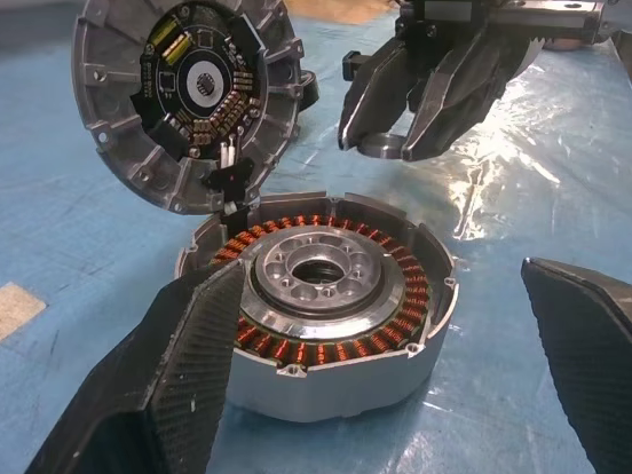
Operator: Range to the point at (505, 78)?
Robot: 18.7 cm.
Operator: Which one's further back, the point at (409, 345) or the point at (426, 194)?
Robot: The point at (426, 194).
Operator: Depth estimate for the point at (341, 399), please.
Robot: 13.1 cm.
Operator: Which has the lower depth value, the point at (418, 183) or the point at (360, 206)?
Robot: The point at (360, 206).
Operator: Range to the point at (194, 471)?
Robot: 7.3 cm.
